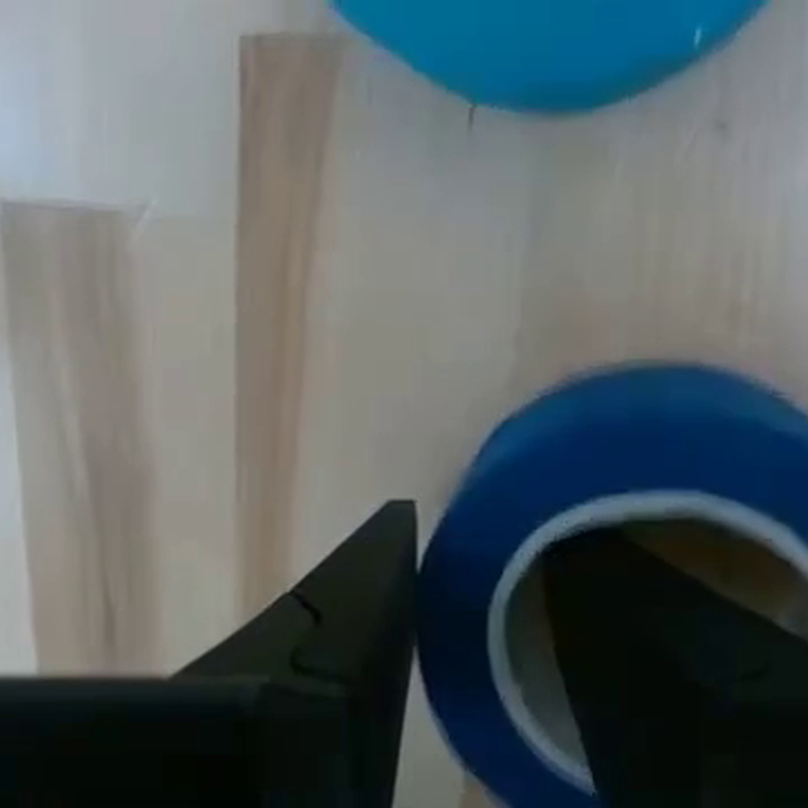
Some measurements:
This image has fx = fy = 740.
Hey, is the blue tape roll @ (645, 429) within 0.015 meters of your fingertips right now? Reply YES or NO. NO.
